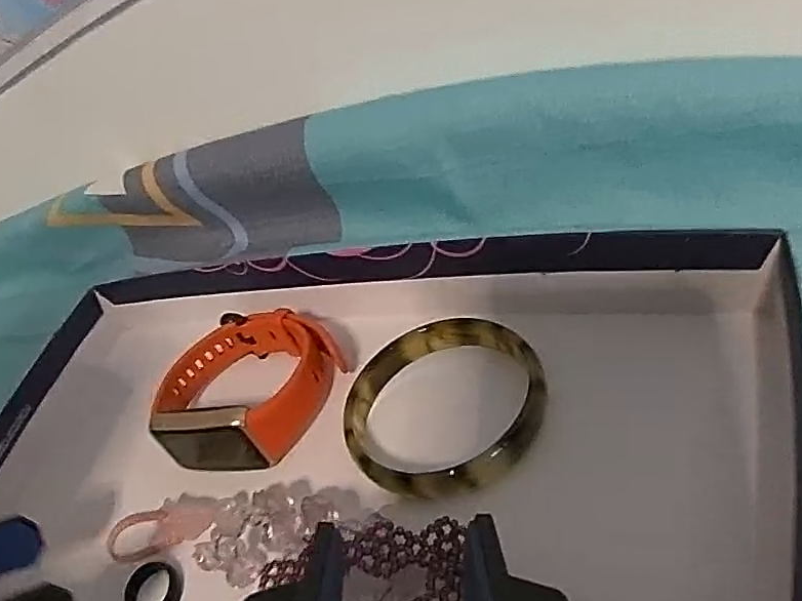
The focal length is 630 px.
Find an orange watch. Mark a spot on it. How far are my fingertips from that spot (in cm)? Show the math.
Where the fingertips would meet: pixel (404, 558), depth ≈ 12.9 cm
Orange watch: pixel (199, 437), depth ≈ 19.5 cm
Ahead = object depth − fingertip depth = 19.5 − 12.9 = 6.6 cm
Right of the fingertips ≈ -6.5 cm
Down from the fingertips ≈ -2.0 cm
Total distance = √(ahead² + right² + down²) = √(6.6² + (-6.5)² + (-2.0)²) = 9.5 cm
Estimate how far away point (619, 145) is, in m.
0.216
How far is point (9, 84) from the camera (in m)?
0.324
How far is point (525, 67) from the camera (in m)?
0.227
